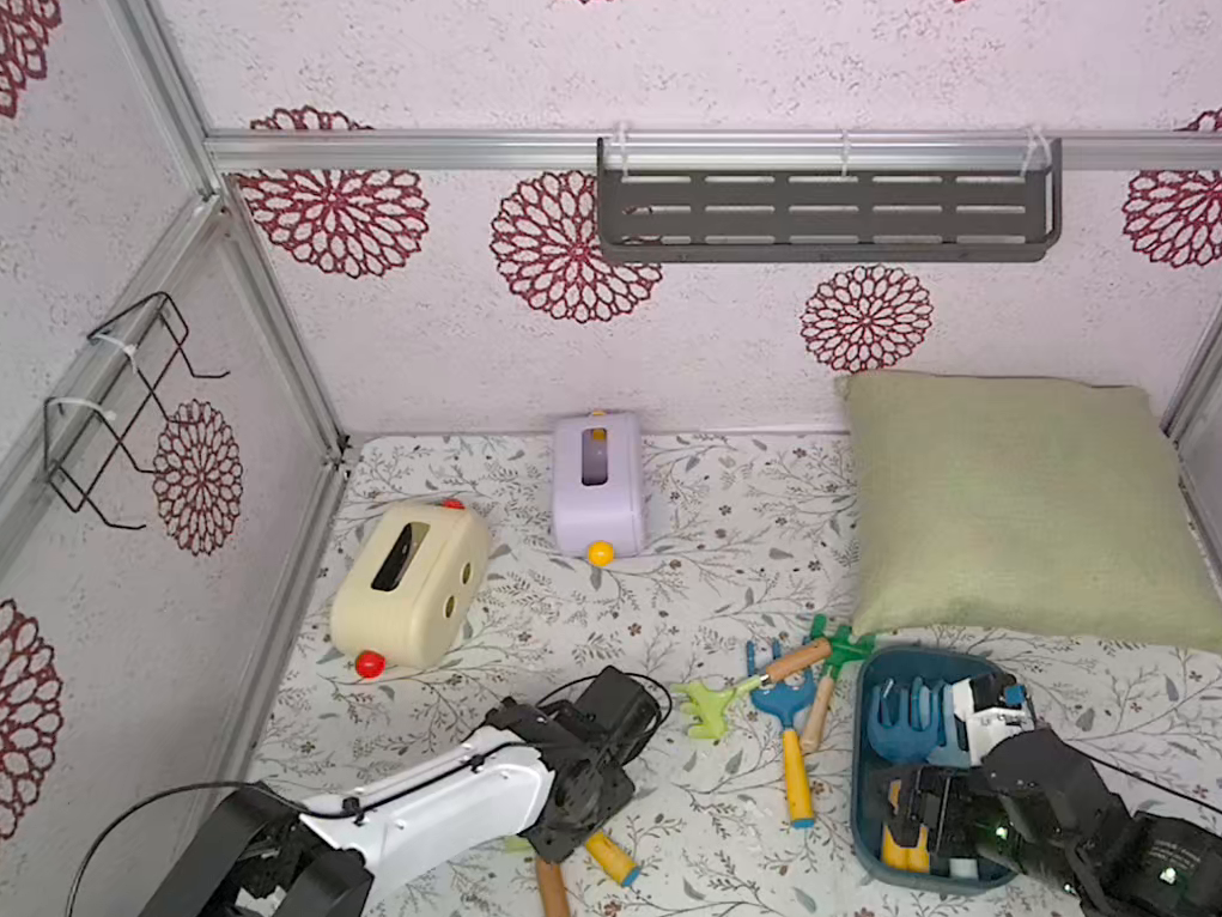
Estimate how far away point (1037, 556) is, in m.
0.96
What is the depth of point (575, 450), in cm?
109.2
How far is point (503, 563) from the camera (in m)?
1.11
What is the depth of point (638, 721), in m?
0.74
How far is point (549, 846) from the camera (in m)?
0.79
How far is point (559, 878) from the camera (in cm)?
85.5
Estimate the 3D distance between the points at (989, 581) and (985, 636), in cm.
11.2
